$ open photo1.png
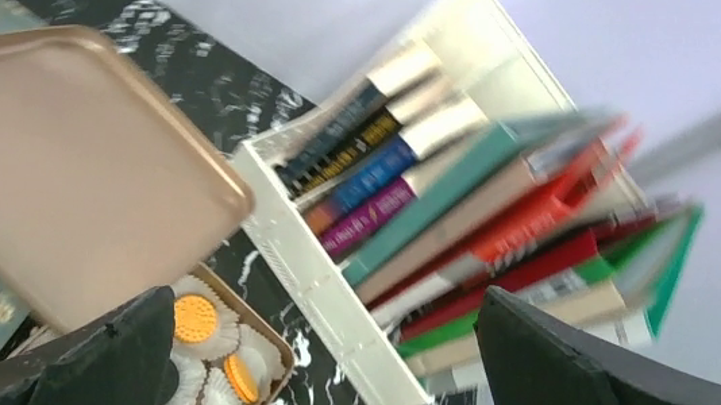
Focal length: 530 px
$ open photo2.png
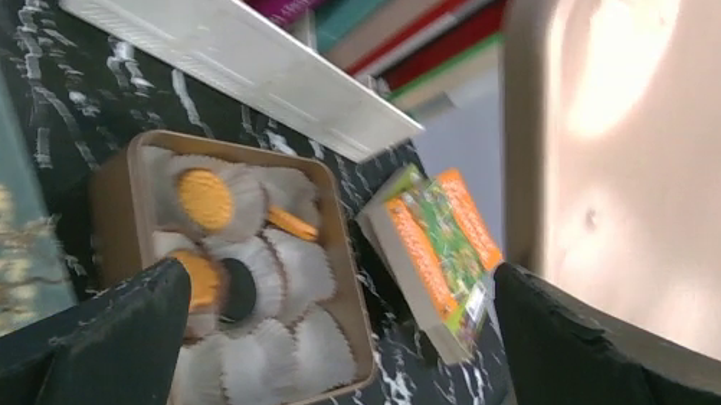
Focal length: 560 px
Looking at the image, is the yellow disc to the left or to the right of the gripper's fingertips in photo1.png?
Left
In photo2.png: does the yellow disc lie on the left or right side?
Left
